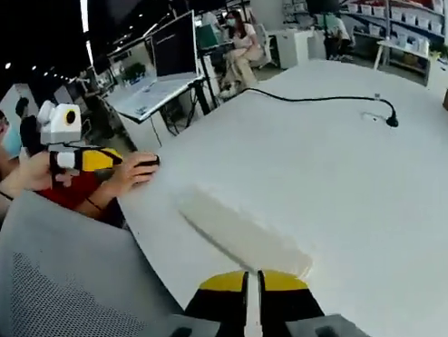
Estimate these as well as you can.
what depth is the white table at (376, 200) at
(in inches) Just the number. 10.7
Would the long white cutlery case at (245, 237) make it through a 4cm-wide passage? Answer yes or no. no
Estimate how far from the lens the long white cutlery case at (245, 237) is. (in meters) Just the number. 0.286
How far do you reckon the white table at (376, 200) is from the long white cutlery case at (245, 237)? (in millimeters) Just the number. 228
